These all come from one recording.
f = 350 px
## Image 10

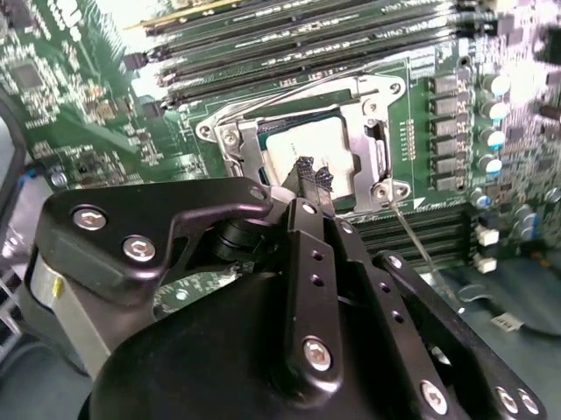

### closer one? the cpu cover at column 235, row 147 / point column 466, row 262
Of the cpu cover at column 235, row 147 and point column 466, row 262, the lower depth value goes to the cpu cover at column 235, row 147.

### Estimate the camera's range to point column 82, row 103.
The distance between the camera and point column 82, row 103 comes out to 16.9 cm.

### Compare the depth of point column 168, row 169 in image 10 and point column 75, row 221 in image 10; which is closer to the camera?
Checking point column 168, row 169 in image 10 against point column 75, row 221 in image 10, the one with less depth is point column 75, row 221 in image 10.

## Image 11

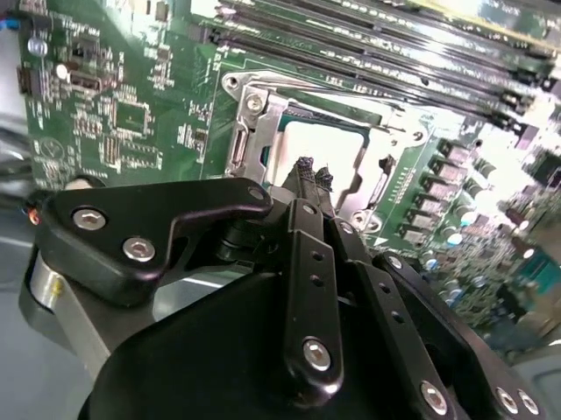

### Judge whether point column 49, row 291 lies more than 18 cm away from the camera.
no

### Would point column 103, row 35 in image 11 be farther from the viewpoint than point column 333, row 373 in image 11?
yes

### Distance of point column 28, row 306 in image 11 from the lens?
The distance between the lens and point column 28, row 306 in image 11 is 7.8 cm.

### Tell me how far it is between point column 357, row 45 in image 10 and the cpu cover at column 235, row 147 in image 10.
The estimated distance from the cpu cover at column 235, row 147 in image 10 to point column 357, row 45 in image 10 is 7.4 cm.

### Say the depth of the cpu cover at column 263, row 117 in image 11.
From where the picture was taken, the cpu cover at column 263, row 117 in image 11 is about 16.3 cm away.

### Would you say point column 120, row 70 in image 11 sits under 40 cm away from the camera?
yes

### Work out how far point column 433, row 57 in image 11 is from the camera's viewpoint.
Seen from the camera, point column 433, row 57 in image 11 lies at a depth of 15.2 cm.

